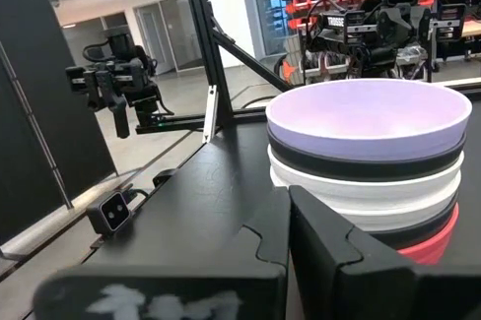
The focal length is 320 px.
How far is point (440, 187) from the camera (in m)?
0.196
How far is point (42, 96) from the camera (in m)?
2.084
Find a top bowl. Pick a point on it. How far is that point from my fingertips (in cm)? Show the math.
Where the fingertips would meet: at (286, 197), depth ≈ 10.9 cm
Top bowl: at (369, 119), depth ≈ 29.8 cm
Ahead = object depth - fingertip depth = 29.8 - 10.9 = 18.9 cm
Right of the fingertips ≈ 9.6 cm
Down from the fingertips ≈ -4.1 cm
Distance = sqrt(ahead^2 + right^2 + down^2) = sqrt(18.9^2 + 9.6^2 + (-4.1)^2) = 21.6 cm
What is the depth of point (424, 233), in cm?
19.9
